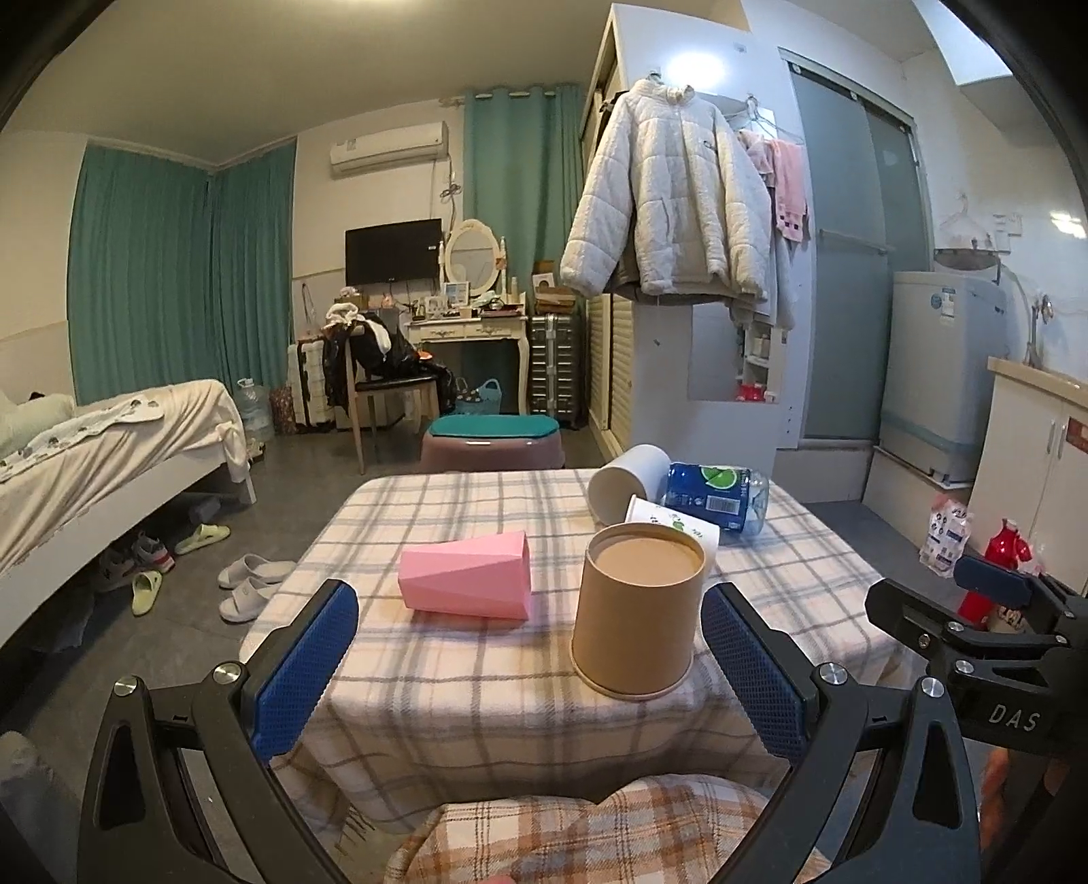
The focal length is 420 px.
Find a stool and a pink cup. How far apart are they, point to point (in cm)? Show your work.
Stool: pixel (490, 443), depth: about 90.7 cm
Pink cup: pixel (470, 575), depth: about 29.2 cm
Difference in the image plane: about 13.4 cm
Depth difference = 90.7 - 29.2 = 61.5 cm
Distance = sqrt(difference in the image plane^2 + depth difference^2) = sqrt(13.4^2 + 61.5^2) = 62.9 cm
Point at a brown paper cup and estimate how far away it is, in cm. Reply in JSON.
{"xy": [638, 613], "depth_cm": 21.5}
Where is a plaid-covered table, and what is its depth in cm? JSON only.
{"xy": [436, 653], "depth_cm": 27.6}
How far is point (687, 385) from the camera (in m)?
1.360
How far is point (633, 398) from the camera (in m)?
1.393
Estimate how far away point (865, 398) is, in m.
1.379
